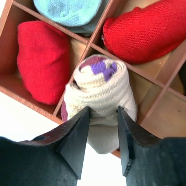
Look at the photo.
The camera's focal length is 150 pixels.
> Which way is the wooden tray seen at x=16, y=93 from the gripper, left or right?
left
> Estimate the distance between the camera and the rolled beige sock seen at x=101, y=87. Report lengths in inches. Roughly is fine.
about 5 in
